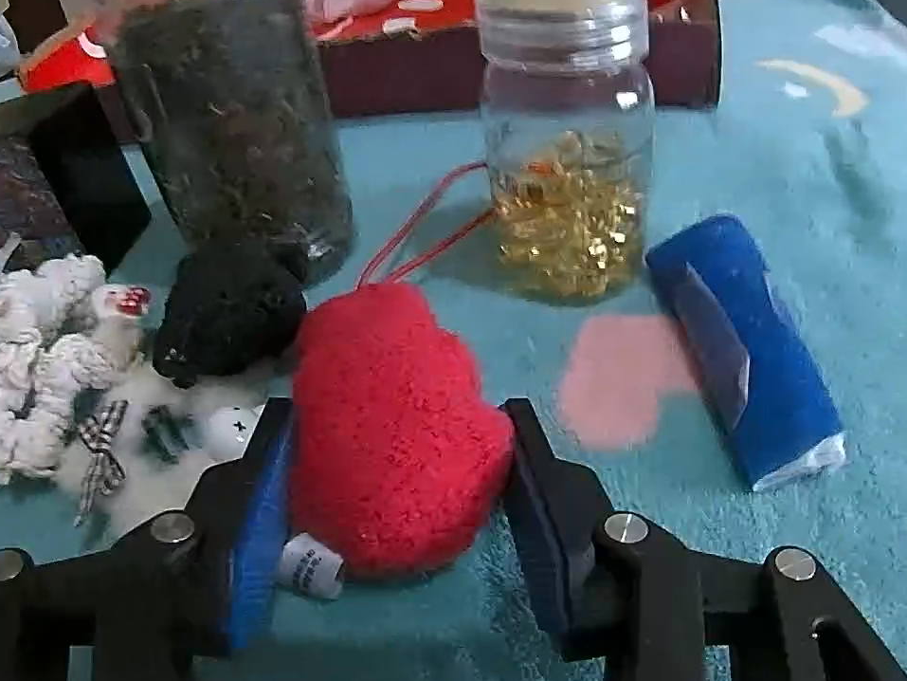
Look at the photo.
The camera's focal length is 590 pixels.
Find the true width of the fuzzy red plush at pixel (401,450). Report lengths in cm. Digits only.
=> 4.1
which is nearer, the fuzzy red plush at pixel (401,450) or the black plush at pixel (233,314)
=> fuzzy red plush
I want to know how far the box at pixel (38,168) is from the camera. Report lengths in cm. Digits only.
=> 16.6
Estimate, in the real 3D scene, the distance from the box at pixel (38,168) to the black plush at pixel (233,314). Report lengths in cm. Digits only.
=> 9.9
